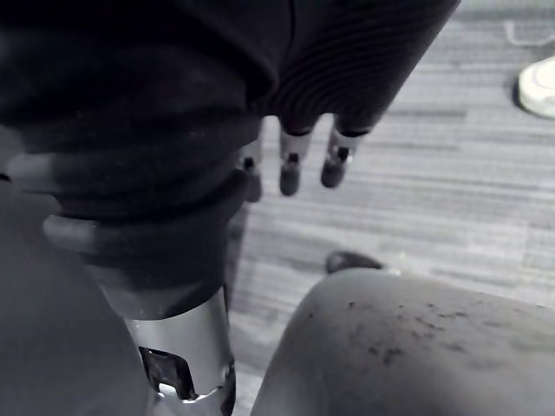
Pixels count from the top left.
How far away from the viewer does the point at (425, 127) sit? Close to 51.3 cm.
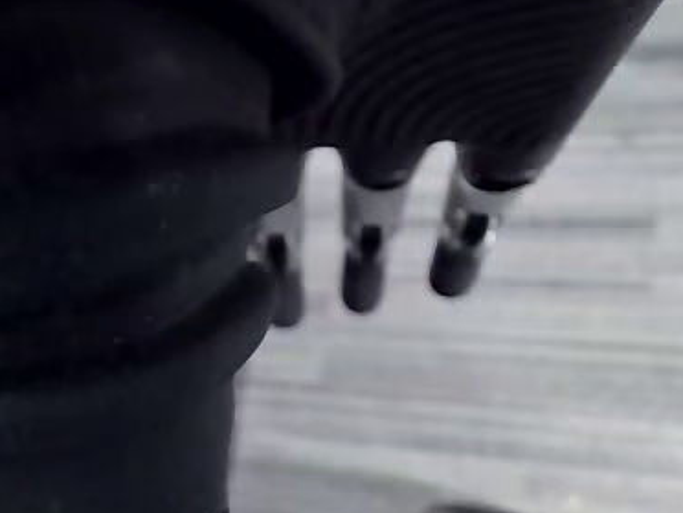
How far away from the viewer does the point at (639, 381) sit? Close to 53.0 cm.
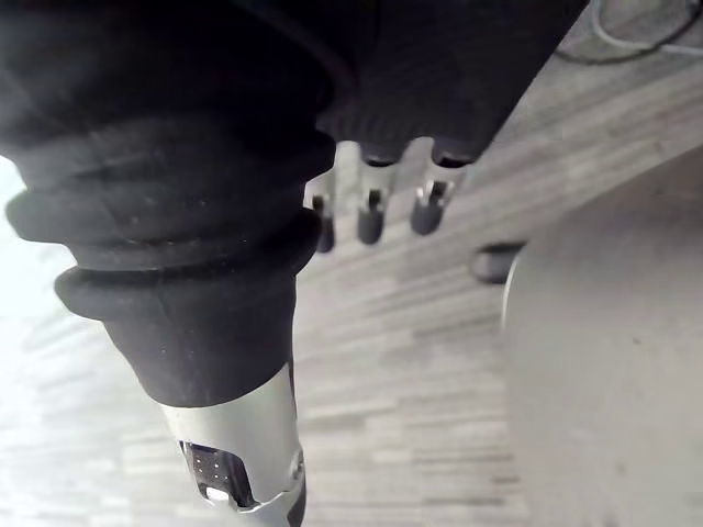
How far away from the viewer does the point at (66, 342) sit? Close to 114.3 cm.
